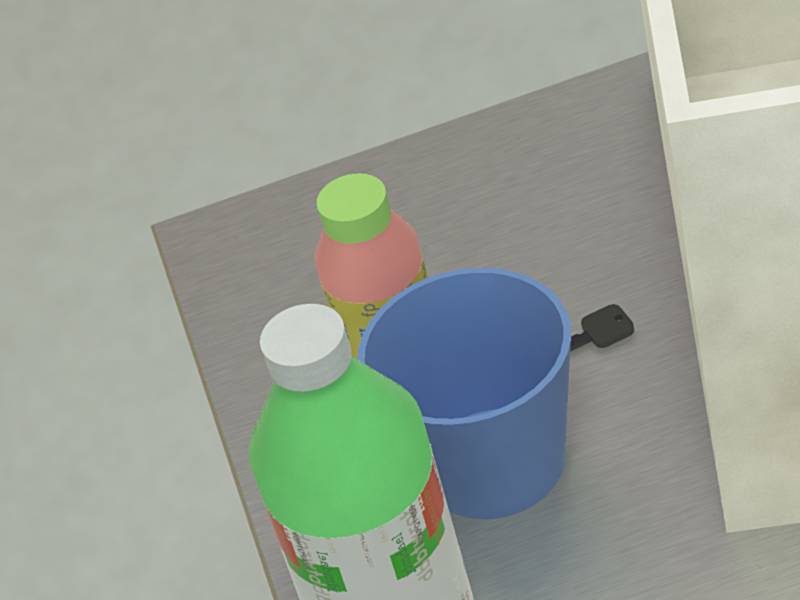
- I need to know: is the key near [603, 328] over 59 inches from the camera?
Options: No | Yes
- No
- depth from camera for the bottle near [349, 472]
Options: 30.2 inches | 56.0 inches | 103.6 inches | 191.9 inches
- 30.2 inches
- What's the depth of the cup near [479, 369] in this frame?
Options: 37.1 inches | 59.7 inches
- 37.1 inches
